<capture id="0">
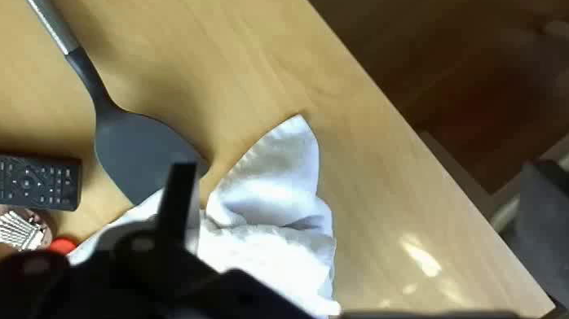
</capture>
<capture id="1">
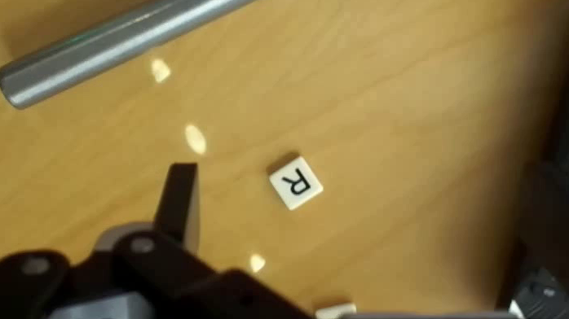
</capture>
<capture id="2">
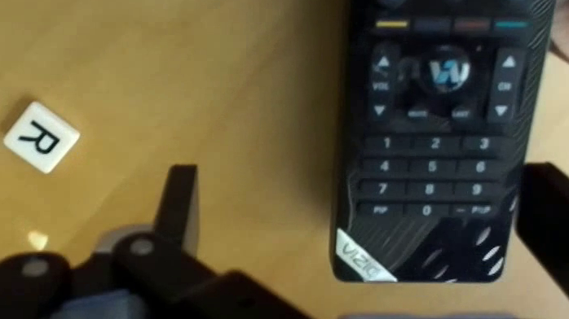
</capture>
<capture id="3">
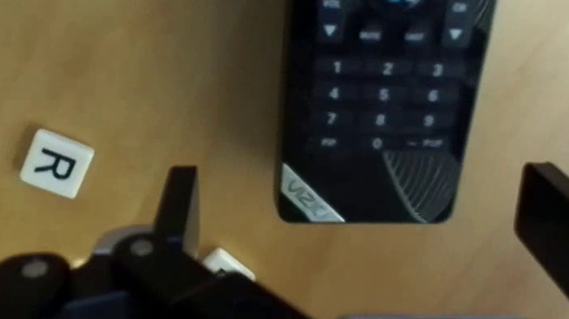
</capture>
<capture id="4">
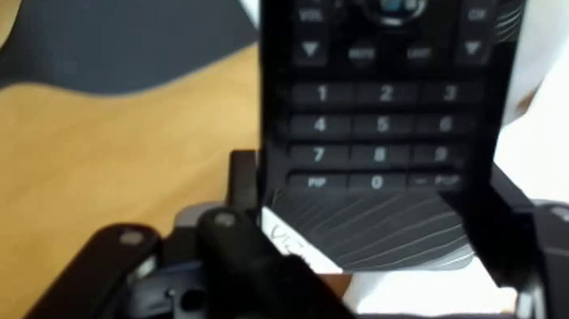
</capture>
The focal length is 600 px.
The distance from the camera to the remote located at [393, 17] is 0.124 metres.
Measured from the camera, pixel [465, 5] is 0.124 metres away.
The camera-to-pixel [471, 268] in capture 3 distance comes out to 0.234 metres.
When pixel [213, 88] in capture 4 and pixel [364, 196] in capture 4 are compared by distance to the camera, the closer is pixel [364, 196] in capture 4.
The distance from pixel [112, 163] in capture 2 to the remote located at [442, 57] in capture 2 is 0.113 metres.
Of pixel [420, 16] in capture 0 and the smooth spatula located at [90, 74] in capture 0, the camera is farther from pixel [420, 16] in capture 0.
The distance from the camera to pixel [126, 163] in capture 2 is 0.203 metres.
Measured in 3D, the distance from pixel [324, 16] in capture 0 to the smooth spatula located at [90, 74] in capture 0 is 0.885 metres.
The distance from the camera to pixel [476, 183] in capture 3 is 0.216 metres.
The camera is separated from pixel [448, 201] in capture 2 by 0.179 metres.
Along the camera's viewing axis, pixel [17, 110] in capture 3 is 0.181 metres out.
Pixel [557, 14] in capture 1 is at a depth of 0.259 metres.
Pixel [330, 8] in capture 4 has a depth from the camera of 0.122 metres.
